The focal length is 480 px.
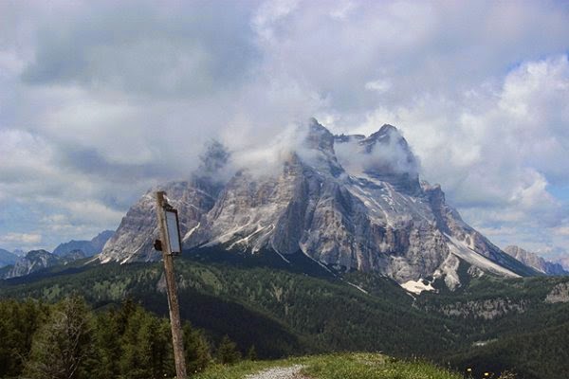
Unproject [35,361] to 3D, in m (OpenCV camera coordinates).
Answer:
(-26.76, 18.50, 51.78)

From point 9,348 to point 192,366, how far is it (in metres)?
26.3

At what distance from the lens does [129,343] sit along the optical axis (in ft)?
236

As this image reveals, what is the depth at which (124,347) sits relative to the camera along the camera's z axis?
69.8m

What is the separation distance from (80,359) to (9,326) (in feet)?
74.4

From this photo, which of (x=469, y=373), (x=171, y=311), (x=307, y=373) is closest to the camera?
(x=171, y=311)

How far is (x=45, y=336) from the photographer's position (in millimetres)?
49156

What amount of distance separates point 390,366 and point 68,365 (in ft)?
121

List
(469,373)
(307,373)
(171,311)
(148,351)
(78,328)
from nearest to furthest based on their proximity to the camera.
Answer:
(171,311)
(469,373)
(307,373)
(78,328)
(148,351)

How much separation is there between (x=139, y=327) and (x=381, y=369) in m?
59.8

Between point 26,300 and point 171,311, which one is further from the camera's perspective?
point 26,300

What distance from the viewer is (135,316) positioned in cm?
7819

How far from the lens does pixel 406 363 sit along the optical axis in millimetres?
29500

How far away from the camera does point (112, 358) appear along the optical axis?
70.9 metres

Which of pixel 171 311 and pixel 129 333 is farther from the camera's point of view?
pixel 129 333

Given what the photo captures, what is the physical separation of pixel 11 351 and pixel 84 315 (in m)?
20.0

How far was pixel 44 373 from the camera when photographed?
1831 inches

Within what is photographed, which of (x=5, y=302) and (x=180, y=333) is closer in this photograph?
(x=180, y=333)

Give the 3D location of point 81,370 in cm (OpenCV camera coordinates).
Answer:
(-2378, 2123, 5631)

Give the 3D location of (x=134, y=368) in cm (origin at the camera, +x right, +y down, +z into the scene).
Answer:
(-2159, 2568, 6919)

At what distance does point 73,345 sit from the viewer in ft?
165

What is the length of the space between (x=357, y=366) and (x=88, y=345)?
123 feet

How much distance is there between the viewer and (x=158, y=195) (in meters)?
13.8
